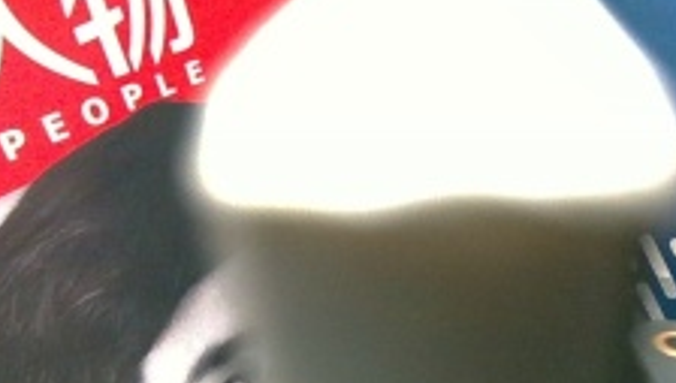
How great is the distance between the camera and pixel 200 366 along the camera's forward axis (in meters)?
0.177

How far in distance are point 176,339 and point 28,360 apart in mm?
36

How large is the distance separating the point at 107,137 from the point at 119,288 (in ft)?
0.117

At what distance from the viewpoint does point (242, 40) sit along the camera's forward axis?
182mm

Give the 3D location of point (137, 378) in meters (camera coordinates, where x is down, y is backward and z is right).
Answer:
(0.045, -0.163, -0.048)

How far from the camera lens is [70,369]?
151 mm

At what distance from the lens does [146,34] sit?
0.164 meters

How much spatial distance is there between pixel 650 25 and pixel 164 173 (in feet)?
0.495

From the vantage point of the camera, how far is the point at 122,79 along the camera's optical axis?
0.527 ft

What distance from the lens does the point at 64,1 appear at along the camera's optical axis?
5.89 inches

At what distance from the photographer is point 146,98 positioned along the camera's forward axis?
16.5 cm

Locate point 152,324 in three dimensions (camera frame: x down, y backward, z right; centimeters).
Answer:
(3.3, -16.7, -4.5)

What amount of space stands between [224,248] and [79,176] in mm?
44

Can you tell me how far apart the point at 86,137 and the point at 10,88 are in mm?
18

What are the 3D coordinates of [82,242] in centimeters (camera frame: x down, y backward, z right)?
(1.2, -15.5, -5.7)

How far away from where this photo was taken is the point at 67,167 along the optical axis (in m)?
0.152

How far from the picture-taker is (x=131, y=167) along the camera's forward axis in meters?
0.163

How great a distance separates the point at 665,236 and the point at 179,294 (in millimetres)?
168
